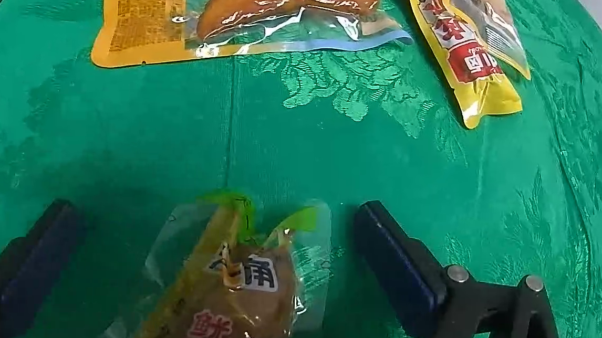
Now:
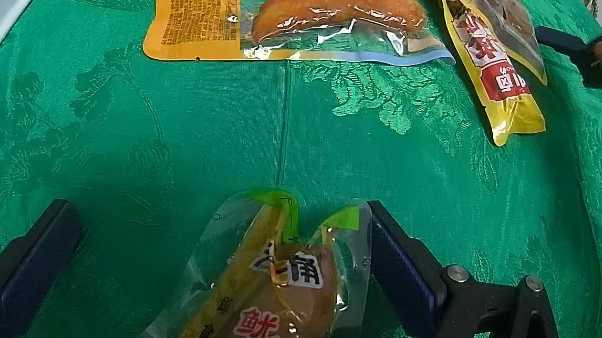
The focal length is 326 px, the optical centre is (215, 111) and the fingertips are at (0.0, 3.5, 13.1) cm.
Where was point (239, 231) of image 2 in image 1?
[195, 232]
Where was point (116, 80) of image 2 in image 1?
[66, 91]
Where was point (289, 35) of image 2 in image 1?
[234, 30]
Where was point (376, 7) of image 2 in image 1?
out of view
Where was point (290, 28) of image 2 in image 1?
[236, 22]
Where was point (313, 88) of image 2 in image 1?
[262, 82]
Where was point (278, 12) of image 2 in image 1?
[222, 8]
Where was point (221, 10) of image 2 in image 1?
[166, 11]
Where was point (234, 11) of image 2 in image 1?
[179, 11]
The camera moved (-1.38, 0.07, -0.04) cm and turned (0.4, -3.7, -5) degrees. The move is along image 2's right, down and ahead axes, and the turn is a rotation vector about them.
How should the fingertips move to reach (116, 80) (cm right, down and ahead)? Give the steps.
Same point in image 1: (66, 91)
Lens distortion: too large to triangulate
Depth ≈ 15.0 cm
Right of the camera ≈ -4.7 cm
Down from the camera ≈ -1.5 cm
From the fingertips = (right, down, depth) - fingertips = (-4.7, -1.5, 15.0) - (0.0, 3.5, 13.1) = (-4.7, -5.0, 1.9) cm
Between the fingers? no
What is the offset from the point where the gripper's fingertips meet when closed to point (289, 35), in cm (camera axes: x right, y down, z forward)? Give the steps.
Same point in image 1: (234, 30)
Lens distortion: small
With the camera's turn undone = (234, 30) rotated by (-0.4, 3.7, 5) degrees = (262, 35)
Disparity in x = 262 - 289 = -27 px
Pixels from centre = 262 - 215 = 47 px
Depth = (focal length · move right - pixels from centre · move ahead) / disparity = (326 · (-1.38) - 47 · (-0.04)) / (-27) = (-449.88 - (-1.88)) / (-27) = -448 / (-27) = 16.6 cm
Right of the camera ≈ 3.9 cm
Down from the camera ≈ -4.0 cm
From the fingertips = (right, down, depth) - fingertips = (3.9, -4.0, 16.6) - (0.0, 3.5, 13.1) = (3.9, -7.5, 3.5) cm
Between the fingers? no
